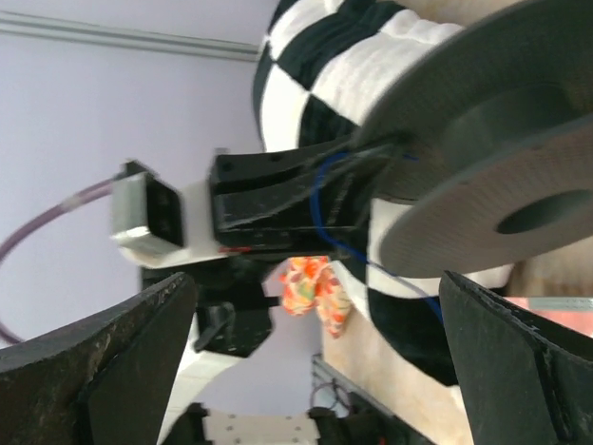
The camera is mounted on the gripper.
1. How far is it, along the gripper's heading, from the fingertips to the perforated flange near [583, 41]? Reply in plain English.
Approximately 0.119 metres.
2. Is the perforated flange near [583, 41] sitting left or right of the fingertips? Reply in plain English.
Right, I think.
